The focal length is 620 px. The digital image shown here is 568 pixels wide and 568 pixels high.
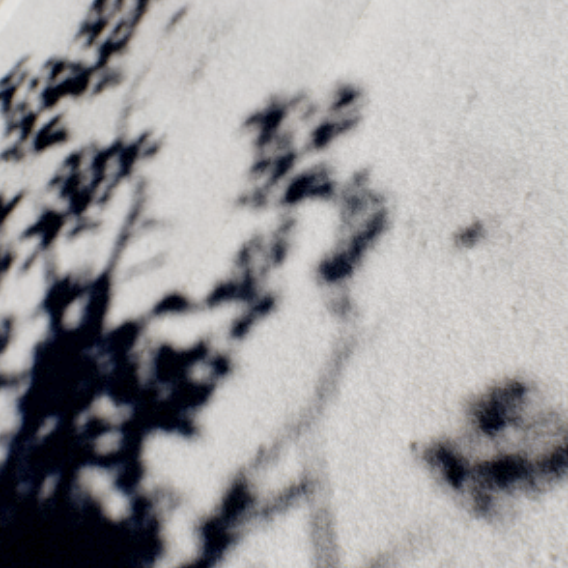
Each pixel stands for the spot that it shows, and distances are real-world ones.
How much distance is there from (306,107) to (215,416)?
78.4 inches

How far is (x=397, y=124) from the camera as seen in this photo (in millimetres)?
3556

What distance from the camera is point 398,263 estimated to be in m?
3.37

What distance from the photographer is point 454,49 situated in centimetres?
344

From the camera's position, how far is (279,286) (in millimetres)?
3761

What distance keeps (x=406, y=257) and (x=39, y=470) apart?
285 cm

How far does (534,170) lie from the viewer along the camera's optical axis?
10.0ft

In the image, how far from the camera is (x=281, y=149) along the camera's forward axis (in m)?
3.98

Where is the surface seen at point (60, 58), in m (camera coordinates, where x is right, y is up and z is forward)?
(-2.02, 2.09, 5.63)

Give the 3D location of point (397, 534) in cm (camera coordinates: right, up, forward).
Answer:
(56, -115, 310)

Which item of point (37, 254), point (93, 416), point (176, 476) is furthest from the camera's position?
point (37, 254)

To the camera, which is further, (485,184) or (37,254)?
(37,254)

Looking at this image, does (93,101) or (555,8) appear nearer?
(555,8)

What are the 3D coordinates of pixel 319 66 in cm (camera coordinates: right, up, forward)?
(25, 147, 397)

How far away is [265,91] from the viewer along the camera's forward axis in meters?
4.18

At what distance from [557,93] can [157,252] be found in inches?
109

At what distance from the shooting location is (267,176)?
13.1 ft

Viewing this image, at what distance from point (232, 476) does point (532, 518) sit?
1.61 m

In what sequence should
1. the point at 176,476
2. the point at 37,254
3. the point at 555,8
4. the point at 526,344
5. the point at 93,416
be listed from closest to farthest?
the point at 526,344 < the point at 555,8 < the point at 176,476 < the point at 93,416 < the point at 37,254

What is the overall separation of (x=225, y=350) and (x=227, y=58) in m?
2.14

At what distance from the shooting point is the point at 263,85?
13.8 feet

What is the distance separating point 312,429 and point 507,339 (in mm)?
1149

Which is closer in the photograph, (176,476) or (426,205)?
(426,205)
